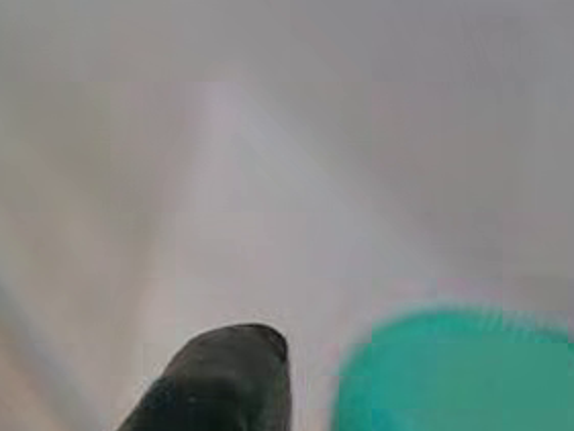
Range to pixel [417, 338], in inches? Around 3.3 in.
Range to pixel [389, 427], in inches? Around 2.9 in.
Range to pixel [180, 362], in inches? Around 3.2 in.
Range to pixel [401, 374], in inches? Around 3.1 in.
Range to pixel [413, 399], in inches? Around 3.0 in.
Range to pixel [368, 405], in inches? Around 3.0 in.
